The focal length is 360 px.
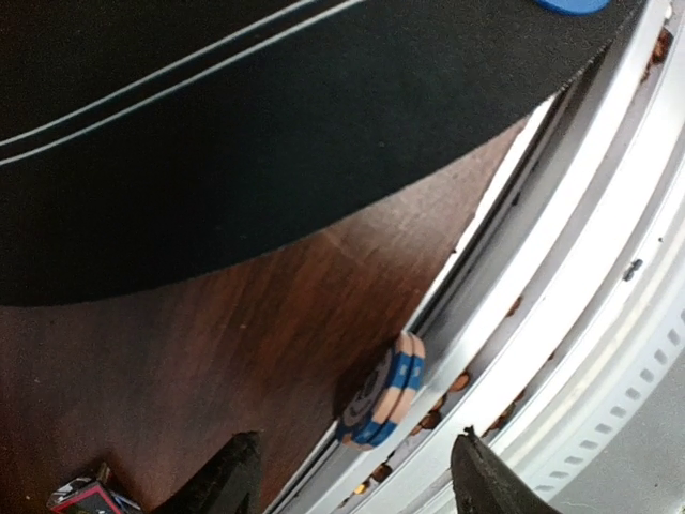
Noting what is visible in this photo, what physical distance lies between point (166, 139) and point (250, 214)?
0.091 ft

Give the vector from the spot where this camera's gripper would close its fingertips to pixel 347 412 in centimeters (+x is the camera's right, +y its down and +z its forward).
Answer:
(-0.3, -0.6, 1.5)

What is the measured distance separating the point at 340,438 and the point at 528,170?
0.097 metres

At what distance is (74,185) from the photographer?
0.073 m

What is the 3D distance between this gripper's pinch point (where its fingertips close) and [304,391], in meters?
0.025

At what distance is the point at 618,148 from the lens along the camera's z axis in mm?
89

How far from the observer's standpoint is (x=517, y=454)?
129 mm

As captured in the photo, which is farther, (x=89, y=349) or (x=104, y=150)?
(x=89, y=349)

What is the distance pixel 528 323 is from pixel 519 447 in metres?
0.063

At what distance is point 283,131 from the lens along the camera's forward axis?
0.250 ft

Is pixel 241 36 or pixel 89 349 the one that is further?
pixel 89 349

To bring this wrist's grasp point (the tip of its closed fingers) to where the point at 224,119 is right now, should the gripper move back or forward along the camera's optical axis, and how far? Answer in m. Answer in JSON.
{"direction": "back", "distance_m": 0.020}

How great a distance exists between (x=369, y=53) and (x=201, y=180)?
49 millimetres

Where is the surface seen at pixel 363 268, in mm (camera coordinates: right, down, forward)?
(3, 0, 93)

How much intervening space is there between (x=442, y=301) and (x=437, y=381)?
2.7 cm

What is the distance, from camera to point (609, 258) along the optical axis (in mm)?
100

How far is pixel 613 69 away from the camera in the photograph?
0.080m

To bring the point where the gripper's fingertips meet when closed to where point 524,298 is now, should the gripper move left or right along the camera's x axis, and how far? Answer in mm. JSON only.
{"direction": "right", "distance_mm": 54}

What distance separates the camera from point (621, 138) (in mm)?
88

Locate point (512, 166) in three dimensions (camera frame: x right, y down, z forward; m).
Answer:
(0.046, -0.029, 0.094)

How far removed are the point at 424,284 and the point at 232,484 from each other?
0.237 ft

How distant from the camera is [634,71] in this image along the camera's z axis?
0.079 m

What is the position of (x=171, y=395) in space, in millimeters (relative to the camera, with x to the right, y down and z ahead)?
(-59, 42, 102)

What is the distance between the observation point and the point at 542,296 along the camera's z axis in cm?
10.2
